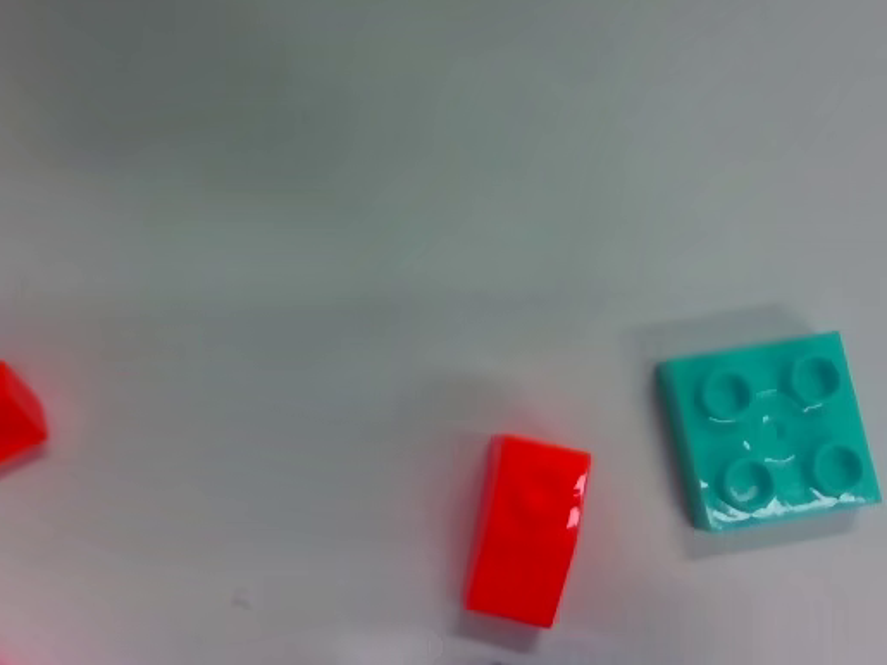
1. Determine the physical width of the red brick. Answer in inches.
~0.7 in.
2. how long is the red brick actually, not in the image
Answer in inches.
~1.3 in.
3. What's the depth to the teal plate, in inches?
~7.5 in.
